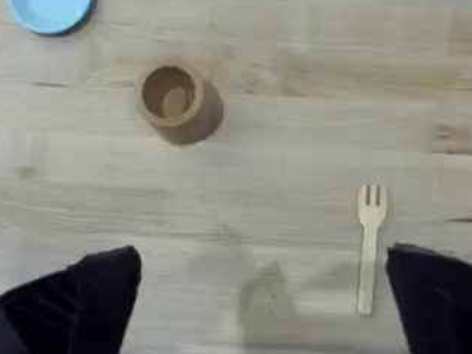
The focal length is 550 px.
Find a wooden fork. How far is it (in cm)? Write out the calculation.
Location: (368, 244)
Opposite edges: (372, 185), (372, 301)
Span in pixels = 301 − 185 = 116 px
Physical span ≈ 10.1 cm
Depth = focal length × physical span / span in pixels = 550 × 10.1 / 116 = 47.9 cm
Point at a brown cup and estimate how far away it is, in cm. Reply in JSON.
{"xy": [174, 101], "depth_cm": 46.8}
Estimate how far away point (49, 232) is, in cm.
48.8
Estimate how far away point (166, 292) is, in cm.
47.7
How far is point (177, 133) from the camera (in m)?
0.454
